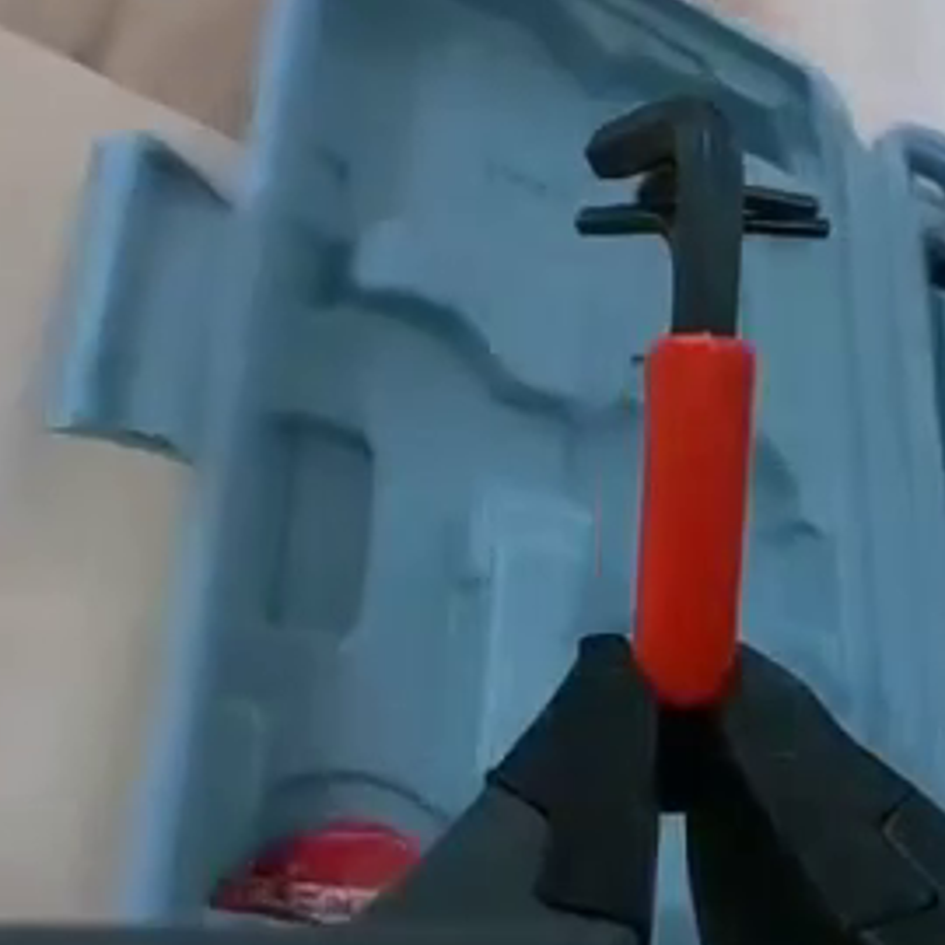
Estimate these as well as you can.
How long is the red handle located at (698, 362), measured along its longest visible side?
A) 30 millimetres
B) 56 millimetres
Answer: A
